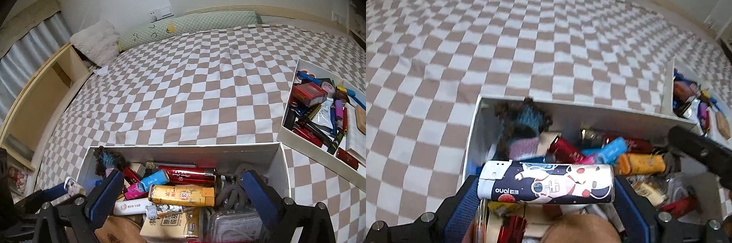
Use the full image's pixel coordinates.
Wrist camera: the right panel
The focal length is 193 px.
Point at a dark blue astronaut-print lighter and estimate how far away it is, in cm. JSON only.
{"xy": [547, 183], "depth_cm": 10.4}
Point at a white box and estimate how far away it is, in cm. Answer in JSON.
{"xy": [596, 113], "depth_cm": 20.3}
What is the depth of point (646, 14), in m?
0.663
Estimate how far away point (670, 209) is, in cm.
17.7
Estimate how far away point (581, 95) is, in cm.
33.8
